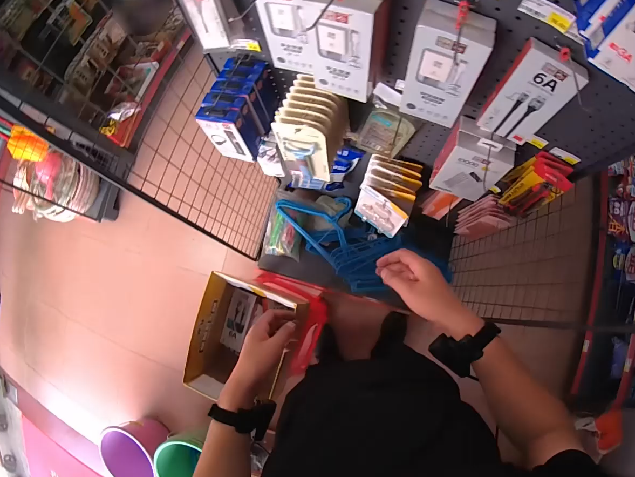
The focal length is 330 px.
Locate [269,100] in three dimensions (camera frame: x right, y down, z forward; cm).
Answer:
(-10.3, -27.9, 62.8)

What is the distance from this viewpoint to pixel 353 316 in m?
1.45

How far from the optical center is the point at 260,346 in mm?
462

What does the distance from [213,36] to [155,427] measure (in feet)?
5.36

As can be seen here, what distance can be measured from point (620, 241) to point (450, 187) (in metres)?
1.28

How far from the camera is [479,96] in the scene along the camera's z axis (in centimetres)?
45.3

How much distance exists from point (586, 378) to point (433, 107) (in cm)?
147.2

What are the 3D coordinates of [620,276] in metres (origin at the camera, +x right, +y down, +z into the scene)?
(1.401, 0.139, 1.056)

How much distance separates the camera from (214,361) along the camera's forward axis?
0.85 meters

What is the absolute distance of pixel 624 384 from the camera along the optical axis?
821 mm

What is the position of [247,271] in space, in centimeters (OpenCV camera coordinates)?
(-31.1, 14.1, 143.2)

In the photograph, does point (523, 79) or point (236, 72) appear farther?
point (236, 72)

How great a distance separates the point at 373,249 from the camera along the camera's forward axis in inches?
47.63

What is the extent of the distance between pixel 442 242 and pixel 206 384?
1.04 meters

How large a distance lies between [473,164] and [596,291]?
1324 millimetres

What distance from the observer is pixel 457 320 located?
39.1 cm

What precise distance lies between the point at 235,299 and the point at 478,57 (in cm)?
83.6

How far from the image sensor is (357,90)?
432 mm

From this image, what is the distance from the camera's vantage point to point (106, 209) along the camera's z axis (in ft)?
5.17
